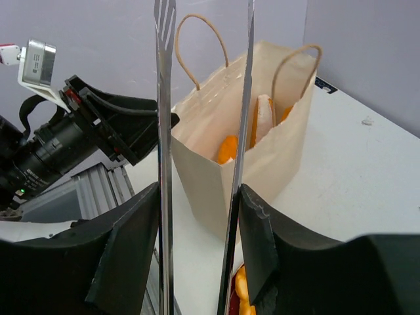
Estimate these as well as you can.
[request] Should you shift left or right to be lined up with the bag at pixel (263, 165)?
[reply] right
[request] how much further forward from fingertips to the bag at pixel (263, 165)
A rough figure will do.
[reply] approx. 17 cm
